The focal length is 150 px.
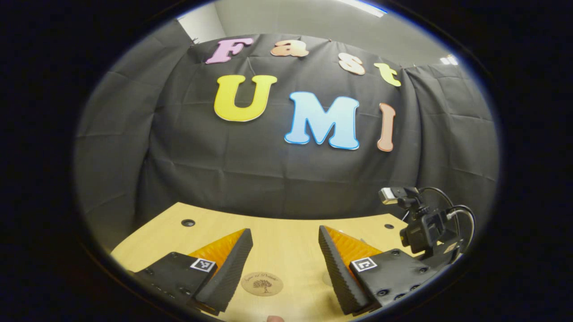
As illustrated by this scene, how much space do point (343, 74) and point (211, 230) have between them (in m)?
1.226

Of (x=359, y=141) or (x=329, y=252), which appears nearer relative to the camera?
(x=329, y=252)

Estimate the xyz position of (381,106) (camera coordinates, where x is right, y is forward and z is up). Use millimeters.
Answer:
(647, 744, 446)

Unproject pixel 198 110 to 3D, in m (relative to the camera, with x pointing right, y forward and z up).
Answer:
(-0.550, 0.711, 0.383)

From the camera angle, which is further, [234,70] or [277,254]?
[234,70]

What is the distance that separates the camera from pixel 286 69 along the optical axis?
0.755m

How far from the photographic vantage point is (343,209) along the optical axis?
78.6 cm

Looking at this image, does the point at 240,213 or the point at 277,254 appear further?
the point at 240,213

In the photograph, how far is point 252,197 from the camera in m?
0.765

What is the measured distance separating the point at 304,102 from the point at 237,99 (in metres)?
0.402

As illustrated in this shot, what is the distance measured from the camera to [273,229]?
1.742ft

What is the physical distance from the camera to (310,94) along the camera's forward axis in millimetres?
756

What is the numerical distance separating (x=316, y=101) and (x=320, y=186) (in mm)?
558

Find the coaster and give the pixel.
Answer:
(262, 283)

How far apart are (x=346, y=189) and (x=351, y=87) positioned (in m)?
0.748

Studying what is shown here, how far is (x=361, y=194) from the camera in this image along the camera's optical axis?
78.6 centimetres

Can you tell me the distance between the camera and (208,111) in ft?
2.371

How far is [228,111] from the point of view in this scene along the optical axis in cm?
74.1
